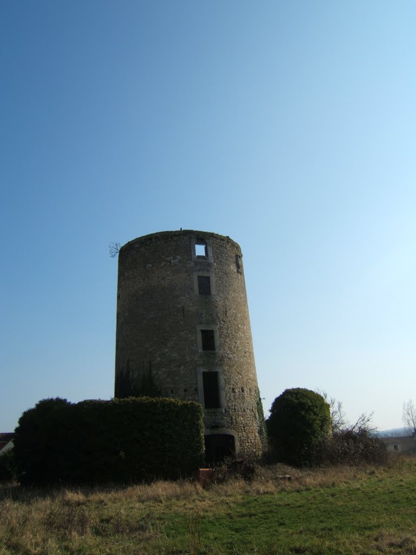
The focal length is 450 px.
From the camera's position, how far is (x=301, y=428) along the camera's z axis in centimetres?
1903

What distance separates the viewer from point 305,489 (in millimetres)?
12656

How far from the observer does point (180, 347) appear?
20.7 meters

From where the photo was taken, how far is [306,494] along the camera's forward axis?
471 inches

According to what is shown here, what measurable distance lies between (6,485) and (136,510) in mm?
9805

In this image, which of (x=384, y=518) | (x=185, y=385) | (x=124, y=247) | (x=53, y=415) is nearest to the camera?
(x=384, y=518)

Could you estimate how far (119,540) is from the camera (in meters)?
8.16

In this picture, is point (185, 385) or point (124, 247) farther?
point (124, 247)

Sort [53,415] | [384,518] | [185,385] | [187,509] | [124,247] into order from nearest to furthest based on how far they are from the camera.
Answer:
[384,518] < [187,509] < [53,415] < [185,385] < [124,247]

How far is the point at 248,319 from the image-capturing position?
23.8m

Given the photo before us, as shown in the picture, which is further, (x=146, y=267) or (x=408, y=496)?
(x=146, y=267)

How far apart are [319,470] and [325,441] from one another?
2.58 meters

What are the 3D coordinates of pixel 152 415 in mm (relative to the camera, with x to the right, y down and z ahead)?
(-2045, 5098, 16453)

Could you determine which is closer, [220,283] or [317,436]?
[317,436]

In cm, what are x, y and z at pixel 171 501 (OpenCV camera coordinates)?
(-96, 586, 1171)

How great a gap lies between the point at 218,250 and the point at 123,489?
13125 mm

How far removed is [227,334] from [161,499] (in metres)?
10.7

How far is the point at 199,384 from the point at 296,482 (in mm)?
7269

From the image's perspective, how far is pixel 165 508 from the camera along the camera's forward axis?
10859 mm

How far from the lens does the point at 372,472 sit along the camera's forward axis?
15.9m

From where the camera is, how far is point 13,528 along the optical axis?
8.56m

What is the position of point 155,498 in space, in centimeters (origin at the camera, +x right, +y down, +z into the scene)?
(-141, 595, 1203)

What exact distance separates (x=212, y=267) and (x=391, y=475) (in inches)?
479
